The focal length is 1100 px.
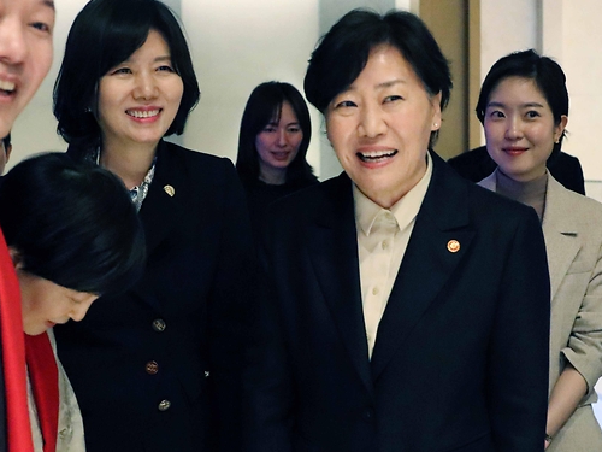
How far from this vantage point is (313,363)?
2059mm

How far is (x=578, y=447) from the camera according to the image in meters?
2.75

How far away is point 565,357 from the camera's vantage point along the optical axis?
9.17ft

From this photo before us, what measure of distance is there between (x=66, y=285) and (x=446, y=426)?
0.76 metres

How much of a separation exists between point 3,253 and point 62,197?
0.30 meters

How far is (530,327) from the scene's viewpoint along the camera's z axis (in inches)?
80.6

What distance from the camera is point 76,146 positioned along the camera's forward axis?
7.77 ft

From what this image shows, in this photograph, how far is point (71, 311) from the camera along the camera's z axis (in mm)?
1753

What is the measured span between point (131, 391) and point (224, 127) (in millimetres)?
7967

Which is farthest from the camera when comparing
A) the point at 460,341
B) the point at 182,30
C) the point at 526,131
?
the point at 526,131

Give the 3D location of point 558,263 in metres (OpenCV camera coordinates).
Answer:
(0.65, 0.10, 2.82)

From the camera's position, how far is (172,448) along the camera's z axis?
2.24 m

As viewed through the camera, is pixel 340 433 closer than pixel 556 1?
Yes

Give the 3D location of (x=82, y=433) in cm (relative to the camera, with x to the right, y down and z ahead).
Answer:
(-40, 38, 196)

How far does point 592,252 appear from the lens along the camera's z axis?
9.31 feet

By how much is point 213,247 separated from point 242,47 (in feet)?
26.0

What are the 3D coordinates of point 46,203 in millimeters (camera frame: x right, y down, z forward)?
(-384, -35, 1645)

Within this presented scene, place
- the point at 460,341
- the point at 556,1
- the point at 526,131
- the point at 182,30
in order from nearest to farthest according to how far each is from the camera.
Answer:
the point at 460,341, the point at 182,30, the point at 526,131, the point at 556,1

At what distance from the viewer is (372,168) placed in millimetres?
2081

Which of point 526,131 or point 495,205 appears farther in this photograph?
point 526,131

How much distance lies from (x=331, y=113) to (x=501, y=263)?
0.43m

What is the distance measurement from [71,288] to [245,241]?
769mm

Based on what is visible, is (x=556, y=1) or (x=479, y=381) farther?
(x=556, y=1)
